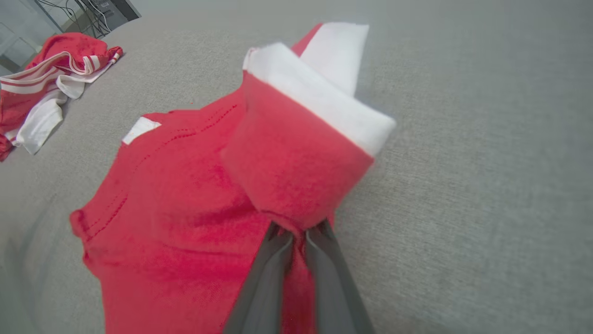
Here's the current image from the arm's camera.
Any idea how far the spot at pixel (546, 125) is from the spot at pixel (490, 163), in cm? Format: JSON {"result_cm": 5.2}
The spot at pixel (62, 179) or the spot at pixel (519, 118): which one is farther away from the camera? Format: JSON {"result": "spot at pixel (62, 179)"}
What's the distance from my viewpoint to the spot at pixel (490, 163), in cm? Format: JSON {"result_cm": 13.5}
